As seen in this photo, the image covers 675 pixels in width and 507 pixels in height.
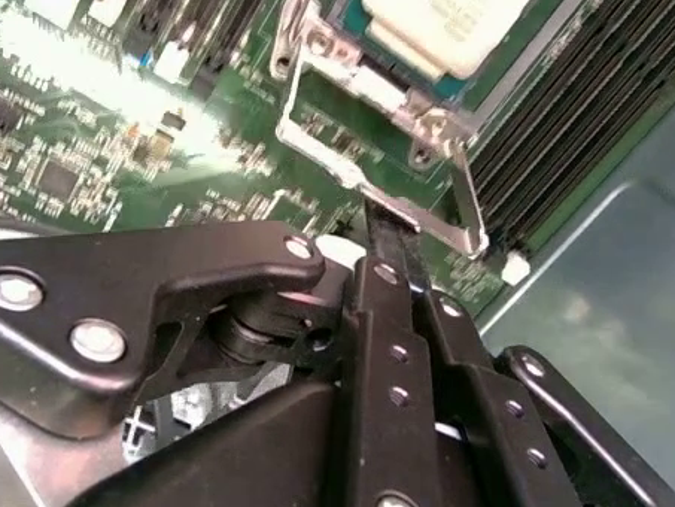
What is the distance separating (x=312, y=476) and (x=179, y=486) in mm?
17

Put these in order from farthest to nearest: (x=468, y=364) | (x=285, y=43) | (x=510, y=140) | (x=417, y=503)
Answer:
1. (x=510, y=140)
2. (x=285, y=43)
3. (x=468, y=364)
4. (x=417, y=503)

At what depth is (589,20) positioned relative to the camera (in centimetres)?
18.9

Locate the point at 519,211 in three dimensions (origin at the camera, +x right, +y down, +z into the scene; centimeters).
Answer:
(6.6, -1.5, 21.7)

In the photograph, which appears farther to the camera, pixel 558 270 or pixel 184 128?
pixel 558 270

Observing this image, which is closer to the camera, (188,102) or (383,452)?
(383,452)

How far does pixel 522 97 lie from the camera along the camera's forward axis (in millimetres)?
199

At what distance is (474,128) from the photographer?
0.661ft

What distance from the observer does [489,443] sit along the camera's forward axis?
0.085m

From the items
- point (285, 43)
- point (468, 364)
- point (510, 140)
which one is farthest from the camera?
point (510, 140)

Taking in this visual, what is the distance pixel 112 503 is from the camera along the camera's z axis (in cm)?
5.5

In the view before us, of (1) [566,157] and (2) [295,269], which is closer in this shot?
(2) [295,269]

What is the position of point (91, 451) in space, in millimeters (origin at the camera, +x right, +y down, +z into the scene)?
(-29, 23, 68)

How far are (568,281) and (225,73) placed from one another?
13.7cm

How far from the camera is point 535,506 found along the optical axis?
0.073 metres

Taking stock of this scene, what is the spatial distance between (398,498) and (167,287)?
0.144 feet

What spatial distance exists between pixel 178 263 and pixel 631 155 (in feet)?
0.595

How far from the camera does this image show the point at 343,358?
94 mm

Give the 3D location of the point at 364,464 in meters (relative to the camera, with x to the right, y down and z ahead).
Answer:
(0.003, 0.024, 0.066)

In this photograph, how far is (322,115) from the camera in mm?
198

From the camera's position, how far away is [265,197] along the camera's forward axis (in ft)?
0.691

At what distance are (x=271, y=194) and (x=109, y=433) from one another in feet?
0.478

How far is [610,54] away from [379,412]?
0.167m
